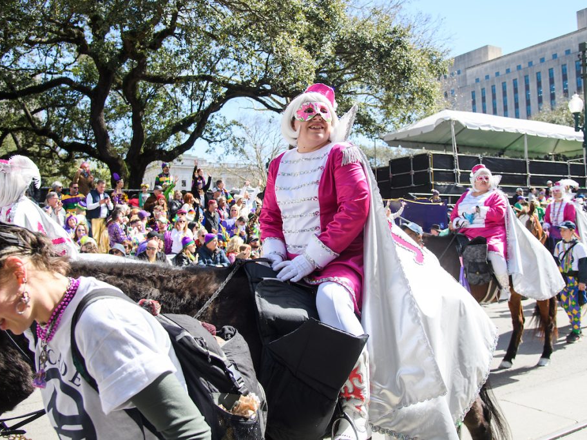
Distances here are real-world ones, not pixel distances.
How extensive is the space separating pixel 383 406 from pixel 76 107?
20110mm

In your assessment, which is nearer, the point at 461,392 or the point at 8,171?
the point at 461,392

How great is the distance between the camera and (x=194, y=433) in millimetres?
1536

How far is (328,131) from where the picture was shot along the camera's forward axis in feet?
10.6

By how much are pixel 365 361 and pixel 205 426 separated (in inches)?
49.1

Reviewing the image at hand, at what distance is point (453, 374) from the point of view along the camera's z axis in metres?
3.07

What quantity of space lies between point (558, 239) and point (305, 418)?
8.46m

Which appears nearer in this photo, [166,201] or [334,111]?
[334,111]

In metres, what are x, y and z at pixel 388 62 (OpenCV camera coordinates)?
(3.38, -5.58, 18.48)

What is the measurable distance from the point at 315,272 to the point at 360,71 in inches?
673

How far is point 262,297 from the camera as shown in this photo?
258cm

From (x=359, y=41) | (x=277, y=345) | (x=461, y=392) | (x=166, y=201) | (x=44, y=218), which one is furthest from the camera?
(x=359, y=41)

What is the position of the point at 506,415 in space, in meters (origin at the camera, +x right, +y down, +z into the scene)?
(2.01, 1.84, 4.93)

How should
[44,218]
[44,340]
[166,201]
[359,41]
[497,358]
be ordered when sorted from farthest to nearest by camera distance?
[359,41] → [166,201] → [497,358] → [44,218] → [44,340]

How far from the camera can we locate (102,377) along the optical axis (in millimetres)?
1480

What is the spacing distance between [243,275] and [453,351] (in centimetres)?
135

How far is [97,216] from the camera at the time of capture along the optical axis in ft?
35.0

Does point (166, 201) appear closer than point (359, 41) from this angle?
Yes

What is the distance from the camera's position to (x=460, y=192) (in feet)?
58.3

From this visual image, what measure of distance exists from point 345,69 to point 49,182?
16979 mm

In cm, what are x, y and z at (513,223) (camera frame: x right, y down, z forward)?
(270, 4, 646)

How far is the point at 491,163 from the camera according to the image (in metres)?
19.3

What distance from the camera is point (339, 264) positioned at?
9.64 ft
